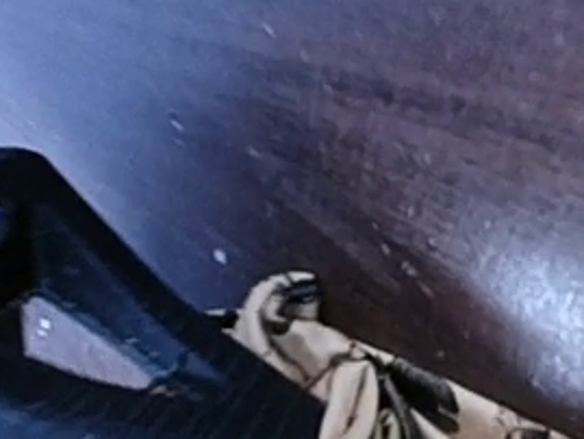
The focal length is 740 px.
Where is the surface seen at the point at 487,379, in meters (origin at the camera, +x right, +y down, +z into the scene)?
(0.026, 0.022, 0.095)

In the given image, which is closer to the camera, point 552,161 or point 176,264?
point 552,161

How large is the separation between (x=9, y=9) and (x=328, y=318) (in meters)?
0.159

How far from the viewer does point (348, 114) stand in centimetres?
10.7

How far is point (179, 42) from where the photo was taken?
5.47 inches

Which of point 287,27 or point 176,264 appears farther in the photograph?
point 176,264

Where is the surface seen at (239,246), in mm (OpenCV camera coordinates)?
(-10, 5, 135)

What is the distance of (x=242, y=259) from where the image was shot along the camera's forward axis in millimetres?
136

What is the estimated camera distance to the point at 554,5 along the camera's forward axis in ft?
0.252

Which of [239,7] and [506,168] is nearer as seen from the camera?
[506,168]

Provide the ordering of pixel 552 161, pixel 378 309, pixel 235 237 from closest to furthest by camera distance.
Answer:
pixel 552 161 → pixel 378 309 → pixel 235 237

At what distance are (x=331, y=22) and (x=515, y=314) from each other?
0.049 metres

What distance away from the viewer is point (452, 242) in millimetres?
96

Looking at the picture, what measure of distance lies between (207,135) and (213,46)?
1.7cm

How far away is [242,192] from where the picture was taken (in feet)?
0.432

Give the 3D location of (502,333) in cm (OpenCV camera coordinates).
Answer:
(2.7, 1.5, 9.2)

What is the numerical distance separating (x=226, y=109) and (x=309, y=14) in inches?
1.12

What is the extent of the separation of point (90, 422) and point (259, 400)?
0.025 meters

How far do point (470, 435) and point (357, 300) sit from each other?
2.8 cm

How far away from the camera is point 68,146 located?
0.630 feet

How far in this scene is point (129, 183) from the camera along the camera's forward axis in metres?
0.166

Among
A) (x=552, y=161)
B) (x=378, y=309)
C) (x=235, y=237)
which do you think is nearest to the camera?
(x=552, y=161)

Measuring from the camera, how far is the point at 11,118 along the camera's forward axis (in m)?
0.229
